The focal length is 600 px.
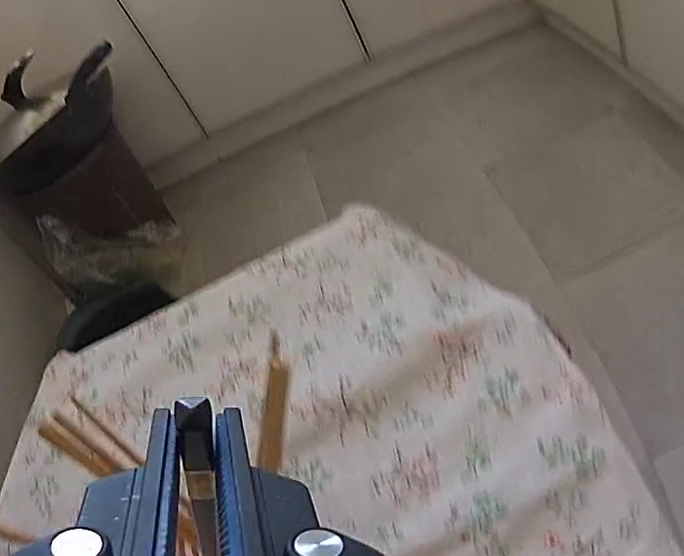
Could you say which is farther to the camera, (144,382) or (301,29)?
(301,29)

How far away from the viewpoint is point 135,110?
1.207 m

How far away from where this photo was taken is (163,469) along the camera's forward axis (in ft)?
0.318

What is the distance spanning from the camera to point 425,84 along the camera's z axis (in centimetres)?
128.4

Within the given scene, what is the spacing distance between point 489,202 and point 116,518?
3.159 feet

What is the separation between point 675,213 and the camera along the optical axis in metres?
0.826

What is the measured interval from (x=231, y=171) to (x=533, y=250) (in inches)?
28.69

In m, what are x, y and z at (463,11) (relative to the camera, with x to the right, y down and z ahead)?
(0.295, -0.579, 1.227)

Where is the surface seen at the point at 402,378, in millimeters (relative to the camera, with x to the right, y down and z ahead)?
(53, 84, 502)

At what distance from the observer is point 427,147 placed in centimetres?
114.1

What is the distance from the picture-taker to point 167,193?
1.367m

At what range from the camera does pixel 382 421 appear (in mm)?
486

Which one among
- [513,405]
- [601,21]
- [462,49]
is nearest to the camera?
[513,405]

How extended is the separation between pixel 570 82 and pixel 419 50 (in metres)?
0.351

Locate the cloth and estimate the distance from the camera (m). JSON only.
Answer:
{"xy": [452, 418], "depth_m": 0.467}

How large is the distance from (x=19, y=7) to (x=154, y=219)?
525 millimetres

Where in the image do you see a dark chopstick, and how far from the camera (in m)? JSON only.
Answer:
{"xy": [195, 457], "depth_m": 0.115}

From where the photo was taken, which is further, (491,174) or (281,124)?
(281,124)

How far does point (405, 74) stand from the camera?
1.312 meters
